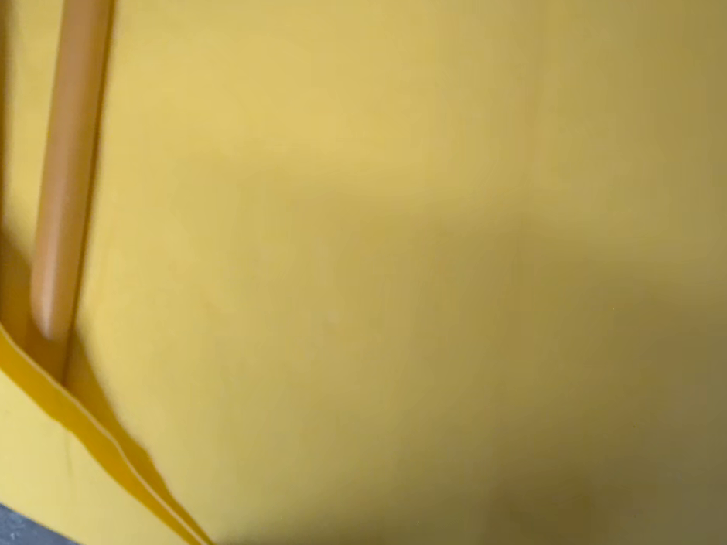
Is distance camera to point (267,337) smaller than 4 centimetres?
a. Yes
b. No
b.
Tell me the distance between point (227,26) and point (443,137).
a. 1.7 centimetres
b. 3.2 centimetres
b.
So how far is point (134,434) from point (295,412)?
a. 0.8 centimetres
b. 2.0 centimetres
c. 1.3 centimetres
d. 3.2 centimetres
d.
i need the depth for point (227,26)
a. 7.1 centimetres
b. 3.7 centimetres
c. 13.4 centimetres
a.
